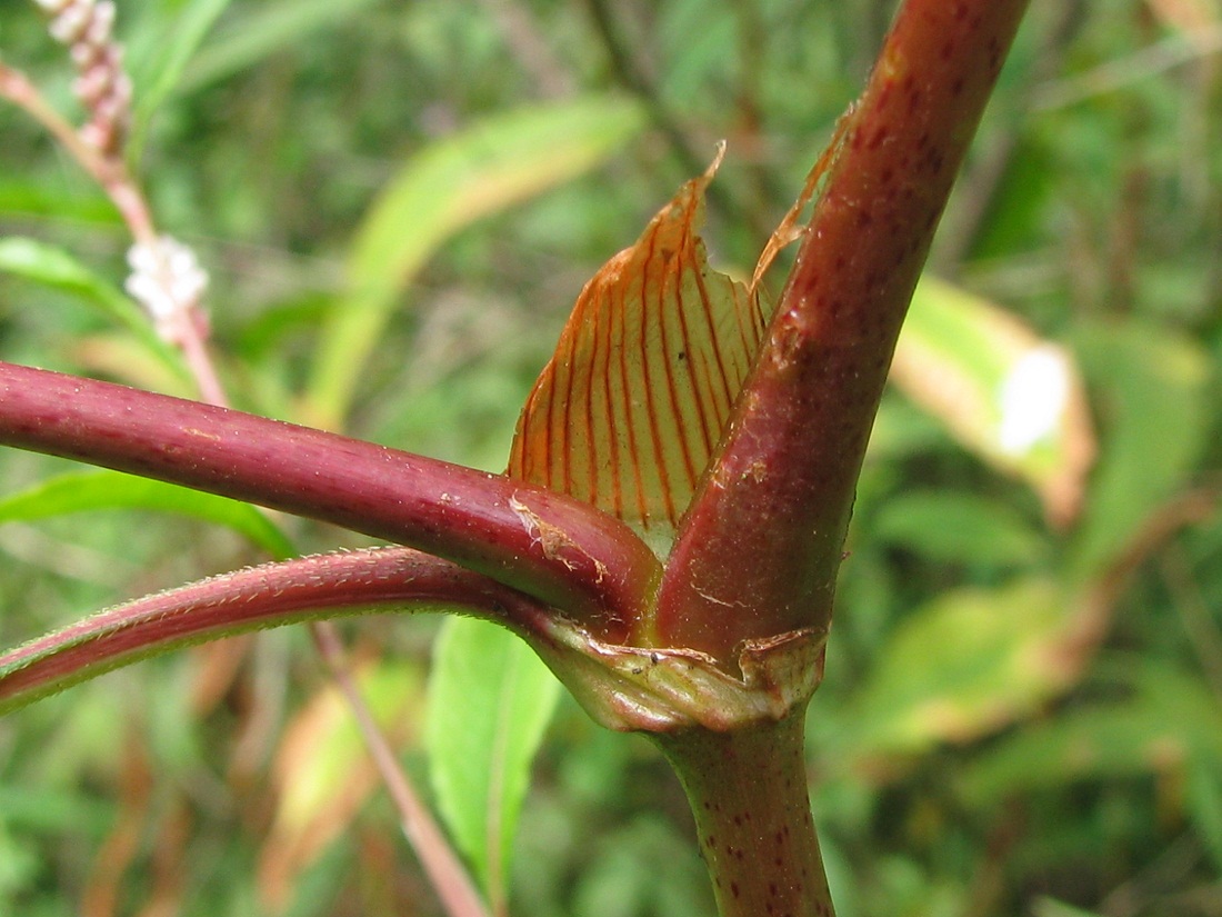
What's the depth of the green leaf seen at (449, 209) in this frame in cm? Roughly is fine. Answer in a sentence.
=> The depth is 29 centimeters.
